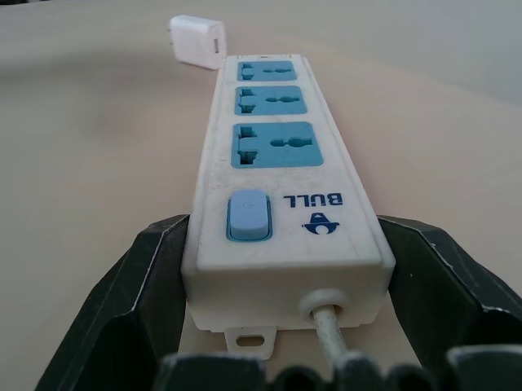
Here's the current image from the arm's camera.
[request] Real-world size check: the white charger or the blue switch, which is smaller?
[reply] The blue switch
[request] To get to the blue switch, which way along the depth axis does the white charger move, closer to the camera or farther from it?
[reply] Closer
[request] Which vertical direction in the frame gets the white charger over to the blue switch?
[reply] Down
